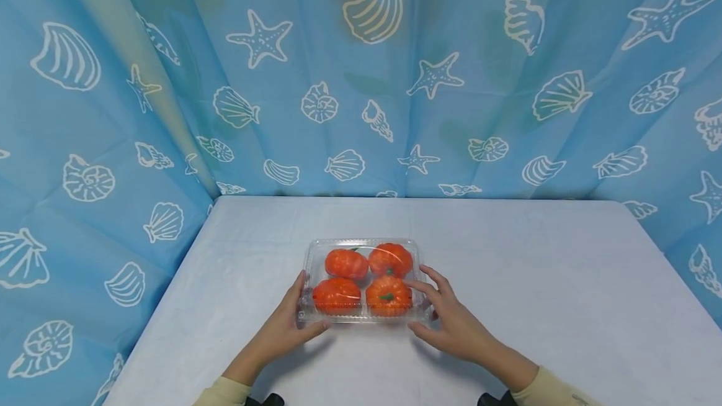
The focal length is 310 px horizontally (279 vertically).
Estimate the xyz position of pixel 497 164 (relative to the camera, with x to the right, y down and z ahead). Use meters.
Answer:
(0.297, -0.094, 0.687)

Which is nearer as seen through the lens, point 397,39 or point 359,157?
point 397,39

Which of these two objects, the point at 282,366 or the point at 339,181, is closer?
the point at 282,366

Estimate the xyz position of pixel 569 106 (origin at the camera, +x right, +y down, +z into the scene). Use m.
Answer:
(0.382, -0.196, 0.586)

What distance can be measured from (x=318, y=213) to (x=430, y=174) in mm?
290

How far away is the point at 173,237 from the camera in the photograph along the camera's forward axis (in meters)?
0.653

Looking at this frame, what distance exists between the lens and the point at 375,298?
21.09 inches

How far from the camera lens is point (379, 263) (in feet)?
1.835

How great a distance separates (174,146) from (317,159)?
317mm

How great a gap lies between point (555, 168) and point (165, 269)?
2.890 ft

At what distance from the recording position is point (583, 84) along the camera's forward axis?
55.4 centimetres

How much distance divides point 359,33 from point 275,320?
523 mm

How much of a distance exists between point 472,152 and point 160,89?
0.663 meters

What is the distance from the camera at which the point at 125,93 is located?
1.719ft

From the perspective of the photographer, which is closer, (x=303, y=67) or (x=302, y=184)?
(x=303, y=67)

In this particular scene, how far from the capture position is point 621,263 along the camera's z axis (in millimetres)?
610

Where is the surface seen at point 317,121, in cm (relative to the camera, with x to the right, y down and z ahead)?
(-9.0, -18.5, 62.6)

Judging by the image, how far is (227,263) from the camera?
2.136ft

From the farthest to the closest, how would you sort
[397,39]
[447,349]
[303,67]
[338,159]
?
[338,159] → [303,67] → [397,39] → [447,349]

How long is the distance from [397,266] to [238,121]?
446mm

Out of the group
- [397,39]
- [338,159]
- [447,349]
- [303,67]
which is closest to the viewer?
[447,349]

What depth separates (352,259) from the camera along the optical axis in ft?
1.834

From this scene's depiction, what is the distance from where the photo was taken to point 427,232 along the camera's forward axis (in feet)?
2.373
